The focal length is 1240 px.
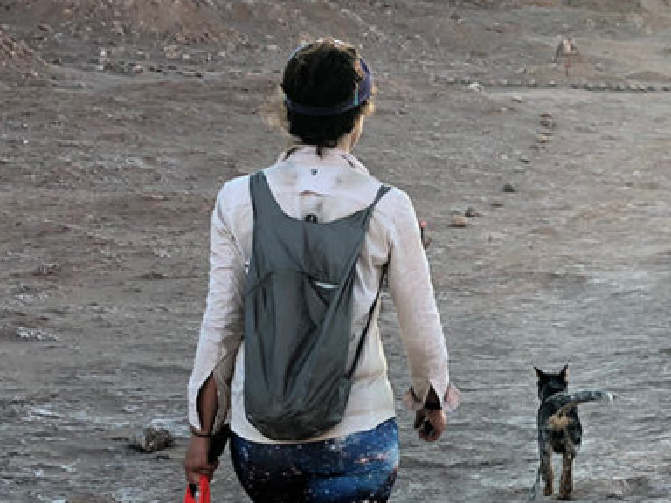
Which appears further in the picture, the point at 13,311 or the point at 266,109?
the point at 13,311

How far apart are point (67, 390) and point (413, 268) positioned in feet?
14.1

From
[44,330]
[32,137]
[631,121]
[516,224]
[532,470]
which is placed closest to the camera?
[532,470]

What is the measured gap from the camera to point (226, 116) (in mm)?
15986

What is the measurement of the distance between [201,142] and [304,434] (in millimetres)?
12584

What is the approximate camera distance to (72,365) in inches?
280

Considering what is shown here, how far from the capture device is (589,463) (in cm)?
506

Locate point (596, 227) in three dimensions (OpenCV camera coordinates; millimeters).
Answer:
(2465, -220, 11486)

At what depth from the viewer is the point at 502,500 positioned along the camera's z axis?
15.6 ft

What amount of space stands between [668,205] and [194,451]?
34.4 ft

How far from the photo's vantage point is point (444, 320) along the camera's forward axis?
320 inches

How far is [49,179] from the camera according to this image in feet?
42.3

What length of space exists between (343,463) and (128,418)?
12.1ft

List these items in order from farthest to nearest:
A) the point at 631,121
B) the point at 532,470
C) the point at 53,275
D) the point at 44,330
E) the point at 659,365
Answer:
the point at 631,121 > the point at 53,275 > the point at 44,330 > the point at 659,365 > the point at 532,470

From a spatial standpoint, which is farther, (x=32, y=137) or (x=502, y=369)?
(x=32, y=137)

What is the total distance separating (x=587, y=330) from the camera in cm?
780

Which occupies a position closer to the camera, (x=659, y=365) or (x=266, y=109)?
(x=266, y=109)

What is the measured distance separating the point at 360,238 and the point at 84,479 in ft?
10.2

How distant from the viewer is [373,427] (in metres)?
2.57

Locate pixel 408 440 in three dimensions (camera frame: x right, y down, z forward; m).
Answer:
(0.33, 0.86, 5.64)

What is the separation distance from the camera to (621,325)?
7.82 metres

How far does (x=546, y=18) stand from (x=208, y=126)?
68.7ft

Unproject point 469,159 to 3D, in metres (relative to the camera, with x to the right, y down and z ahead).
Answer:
(1.60, -1.10, 14.71)
